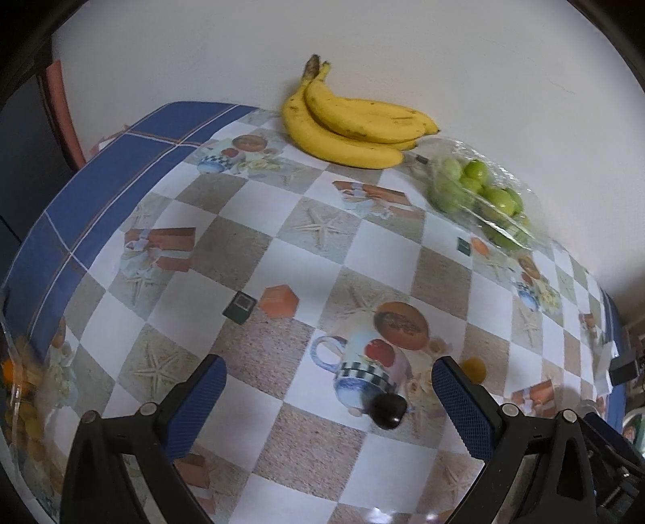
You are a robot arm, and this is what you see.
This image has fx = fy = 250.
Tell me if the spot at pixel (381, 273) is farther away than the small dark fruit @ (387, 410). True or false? true
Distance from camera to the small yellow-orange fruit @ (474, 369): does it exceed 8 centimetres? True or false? true
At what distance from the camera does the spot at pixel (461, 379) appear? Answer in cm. 8.5
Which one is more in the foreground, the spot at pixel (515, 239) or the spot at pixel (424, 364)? spot at pixel (424, 364)
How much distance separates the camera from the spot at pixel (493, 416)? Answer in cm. 6.0
